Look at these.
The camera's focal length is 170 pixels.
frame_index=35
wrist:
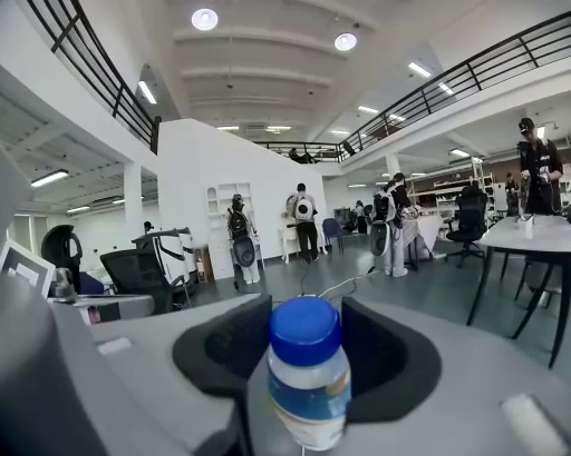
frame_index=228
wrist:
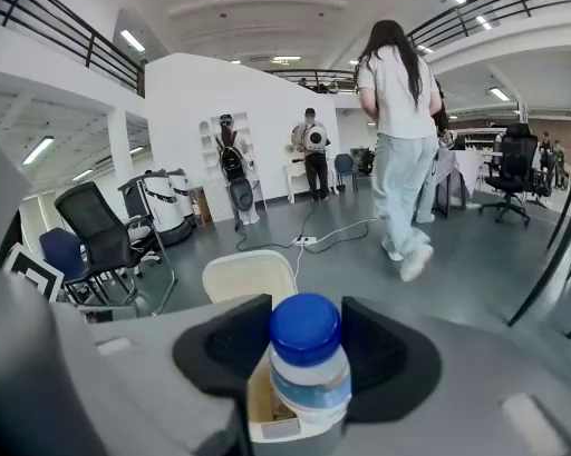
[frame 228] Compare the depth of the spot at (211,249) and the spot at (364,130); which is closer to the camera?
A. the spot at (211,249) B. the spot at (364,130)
A
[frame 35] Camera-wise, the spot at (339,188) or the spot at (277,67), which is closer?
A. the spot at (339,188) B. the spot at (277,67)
B
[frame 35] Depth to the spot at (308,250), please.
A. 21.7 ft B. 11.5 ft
B
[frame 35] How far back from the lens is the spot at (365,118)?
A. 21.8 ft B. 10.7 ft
A
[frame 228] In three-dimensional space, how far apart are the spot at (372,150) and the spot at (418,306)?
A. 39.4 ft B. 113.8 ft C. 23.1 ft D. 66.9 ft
C
